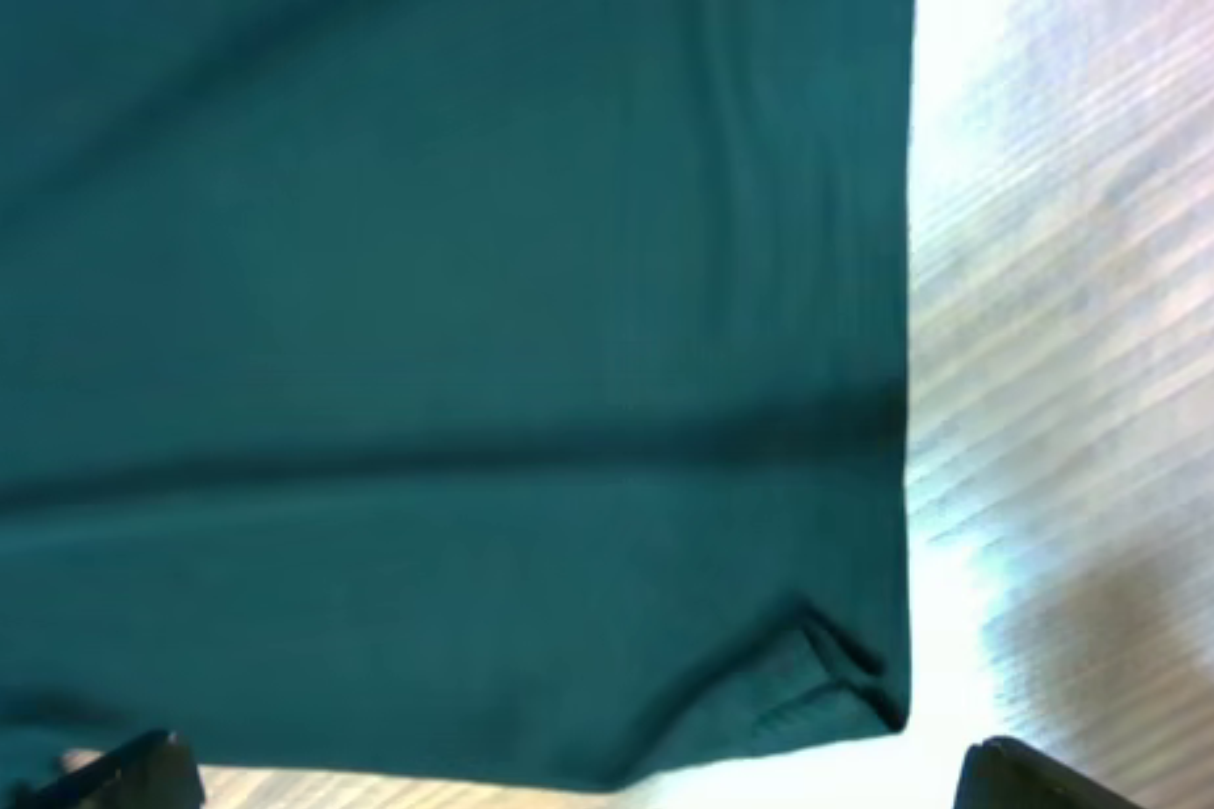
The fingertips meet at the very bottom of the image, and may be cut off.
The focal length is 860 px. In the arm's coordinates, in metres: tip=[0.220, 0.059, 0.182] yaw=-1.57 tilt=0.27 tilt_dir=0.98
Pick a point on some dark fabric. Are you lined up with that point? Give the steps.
Dark fabric: pixel (324, 327)
Where the gripper would land: (715, 412)
Offset right in the picture ≈ -0.142 m
Offset up in the picture ≈ 0.023 m
Picture right, in the arm's axes = (cos(yaw), sin(yaw)) = (cos(-1.57), sin(-1.57)) = (0.001, -1.000)
Picture up, in the arm's axes = (-sin(yaw), cos(yaw)) = (1.000, 0.001)
Move = offset right * picture right + offset up * picture up = -0.142 * (0.001, -1.000) + 0.023 * (1.000, 0.001) = (0.023, 0.142) m
Target = tip + move = (0.220, 0.059) + (0.023, 0.142) = (0.243, 0.201) m
Length of the move = sqrt(0.023^2 + 0.142^2) = 0.144 m
Lined up (within 0.02 m)? 0.144 >= 0.02, so no
